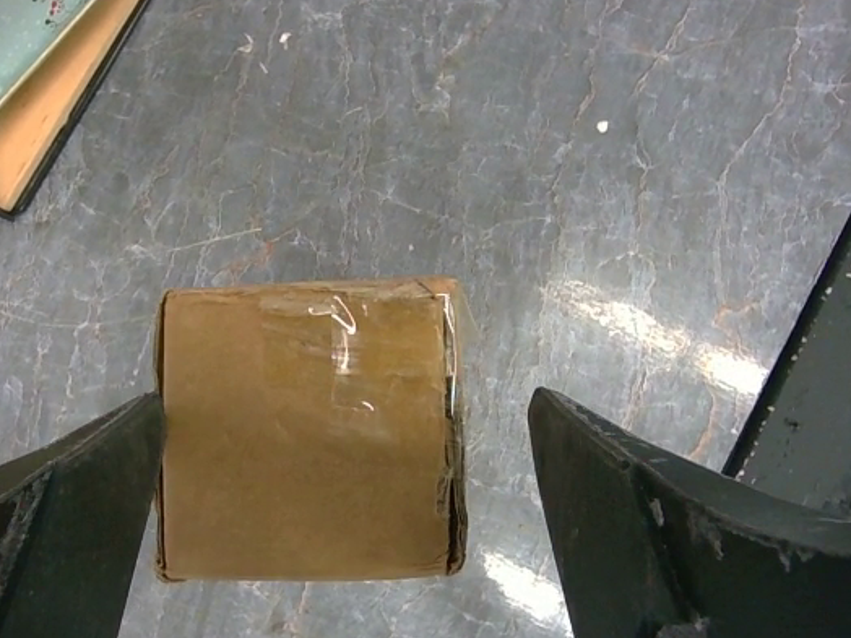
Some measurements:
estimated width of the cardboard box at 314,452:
7 cm
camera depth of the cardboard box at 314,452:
15 cm
